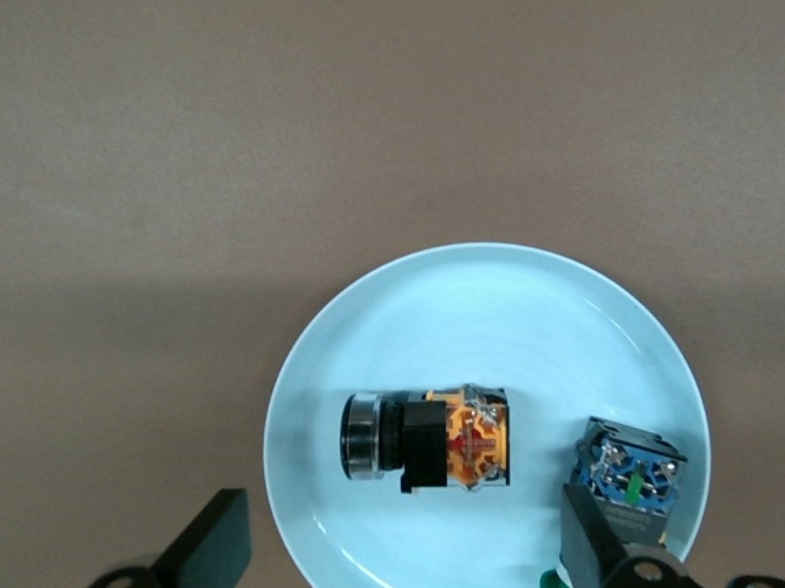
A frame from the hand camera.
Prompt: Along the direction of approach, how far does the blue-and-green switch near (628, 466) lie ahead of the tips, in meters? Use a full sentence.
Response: Looking down the gripper's axis, the fingertips are behind the blue-and-green switch near (628, 466) by 0.042 m.

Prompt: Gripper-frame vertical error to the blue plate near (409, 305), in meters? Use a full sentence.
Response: The up/down offset of the blue plate near (409, 305) from the tool axis, in the tool frame, is 0.052 m up.

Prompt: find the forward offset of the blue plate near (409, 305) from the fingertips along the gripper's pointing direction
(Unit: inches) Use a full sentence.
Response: The gripper's remaining advance to be level with the blue plate near (409, 305) is 2.8 in.

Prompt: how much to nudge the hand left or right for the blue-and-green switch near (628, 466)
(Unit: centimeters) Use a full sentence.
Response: Centering the tool tip on the blue-and-green switch near (628, 466) calls for a sideways translation of 8.3 cm right.

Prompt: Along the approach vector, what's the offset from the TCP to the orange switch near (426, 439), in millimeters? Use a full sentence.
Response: Counting only the direction the gripper points, the orange switch near (426, 439) is ahead of the jaw tips by 41 mm.

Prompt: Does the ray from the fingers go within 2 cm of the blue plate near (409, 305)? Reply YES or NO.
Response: NO

